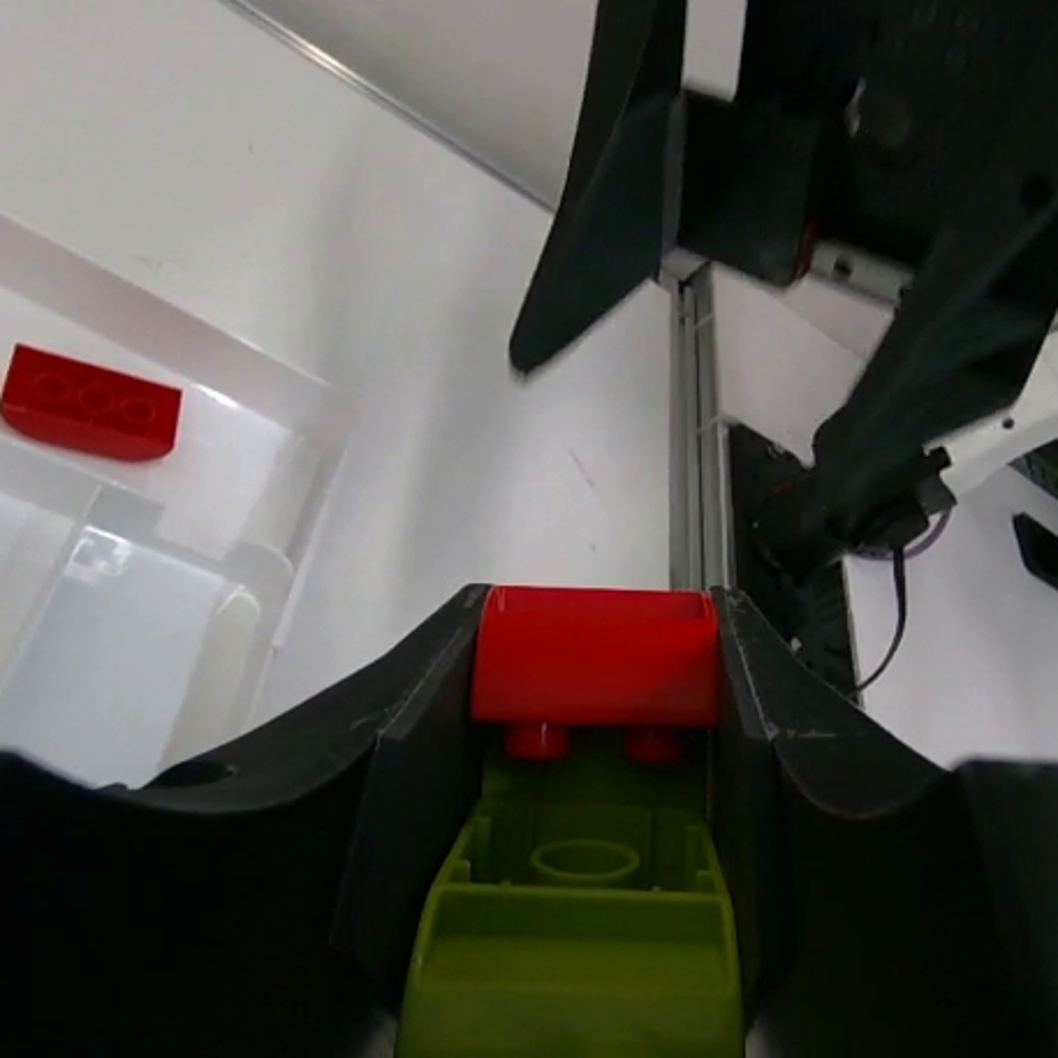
Query: I'm wondering whether the sorted red brick at 93,399 is less wide than 2 centimetres.
Result: No.
Query: Estimate how far the yellow-green brick at 570,922 lies from the stuck red brick at 598,656 in the physical scene. Write numbers in words.
Result: Four centimetres.
Query: Who is nearer to the camera, the yellow-green brick at 570,922 or the stuck red brick at 598,656?
Result: The yellow-green brick.
